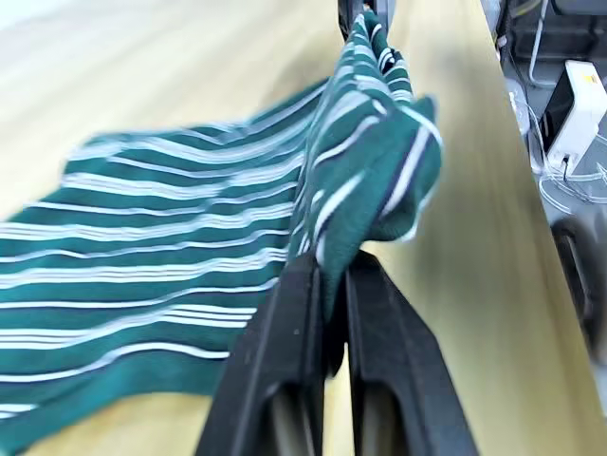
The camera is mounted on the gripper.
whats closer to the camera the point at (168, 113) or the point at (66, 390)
point at (66, 390)
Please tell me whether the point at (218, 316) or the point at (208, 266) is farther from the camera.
point at (208, 266)
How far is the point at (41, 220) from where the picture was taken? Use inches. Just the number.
7.8
